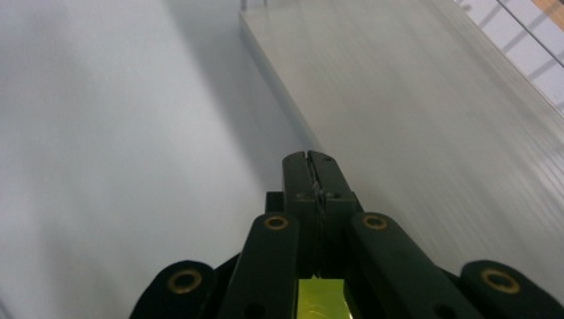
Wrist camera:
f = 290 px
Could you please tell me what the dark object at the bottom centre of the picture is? A robot gripper
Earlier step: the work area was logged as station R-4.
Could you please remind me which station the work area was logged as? Station R-4
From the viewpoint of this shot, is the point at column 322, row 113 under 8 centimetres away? no
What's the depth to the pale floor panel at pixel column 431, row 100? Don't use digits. eighteen centimetres
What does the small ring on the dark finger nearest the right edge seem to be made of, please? It seems to be made of a brass-coloured metal.
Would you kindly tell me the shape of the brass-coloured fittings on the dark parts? Round, like rings
